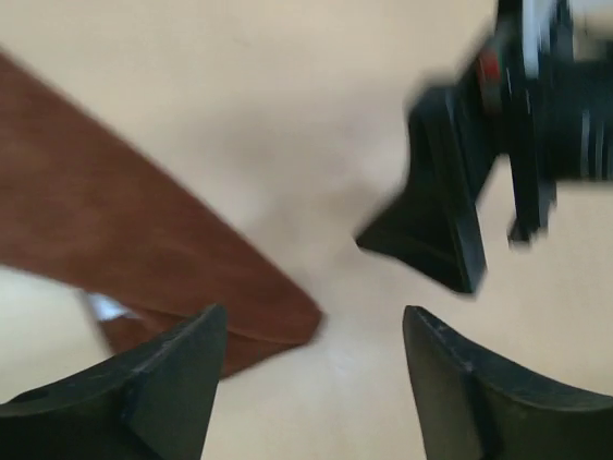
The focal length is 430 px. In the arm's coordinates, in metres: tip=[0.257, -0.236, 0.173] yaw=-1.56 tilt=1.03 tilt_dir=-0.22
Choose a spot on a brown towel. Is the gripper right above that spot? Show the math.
Brown towel: pixel (80, 212)
Going straight down, the gripper lands at: (246, 313)
Error right in the image ≈ -0.103 m
Error up in the image ≈ 0.064 m
Image right, in the arm's axes = (cos(yaw), sin(yaw)) = (cos(-1.56), sin(-1.56)) = (0.011, -1.000)
Image up, in the arm's axes = (-sin(yaw), cos(yaw)) = (1.000, 0.011)
Move = error right × image right + error up × image up = -0.103 × (0.011, -1.000) + 0.064 × (1.000, 0.011) = (0.063, 0.104) m
Target = tip + move = (0.257, -0.236) + (0.063, 0.104) = (0.320, -0.132) m
Length of the move = √(0.063² + 0.104²) = 0.122 m
Lined up (within 0.02 m)? 0.122 ≥ 0.02, so no
